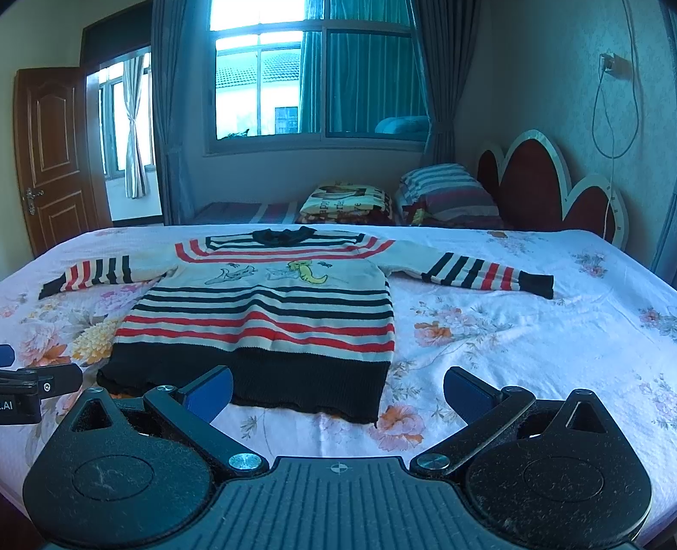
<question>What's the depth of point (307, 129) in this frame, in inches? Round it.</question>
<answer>Roughly 85 in.</answer>
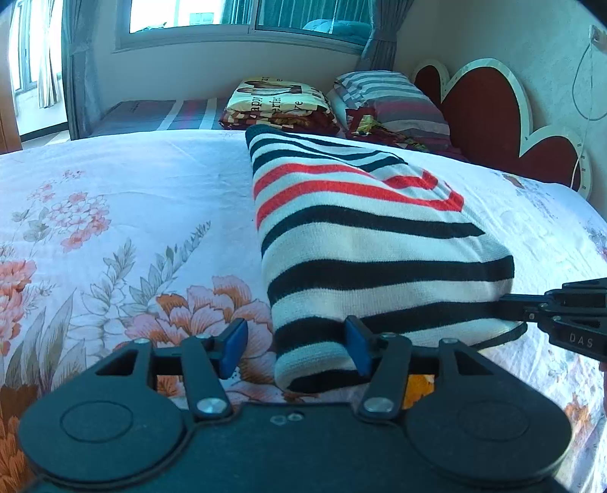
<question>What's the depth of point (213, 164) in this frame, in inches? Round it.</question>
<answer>Roughly 12 in.</answer>
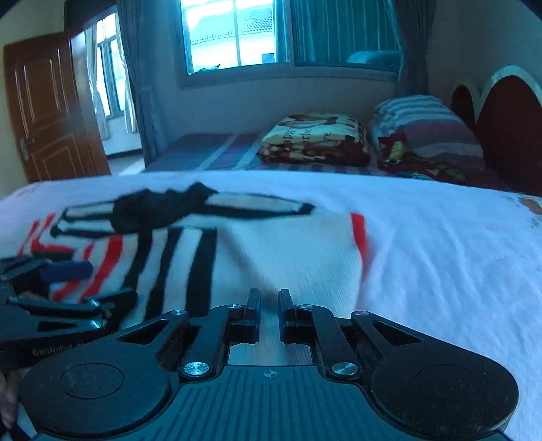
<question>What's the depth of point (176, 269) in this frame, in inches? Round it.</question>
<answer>Roughly 8 in.</answer>
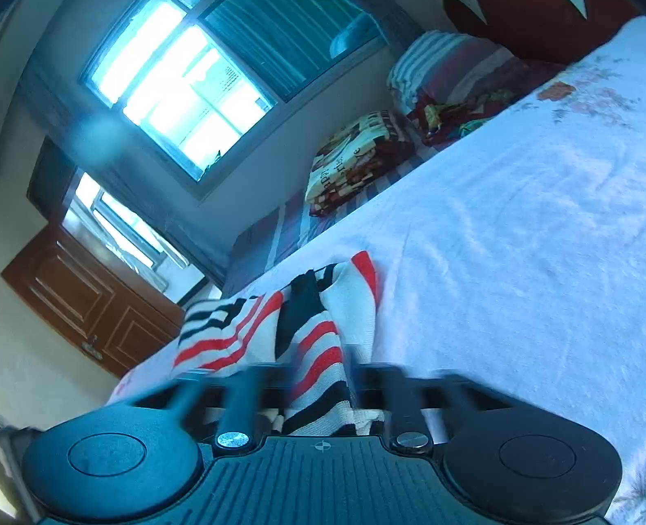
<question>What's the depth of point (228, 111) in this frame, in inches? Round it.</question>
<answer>Roughly 70 in.</answer>
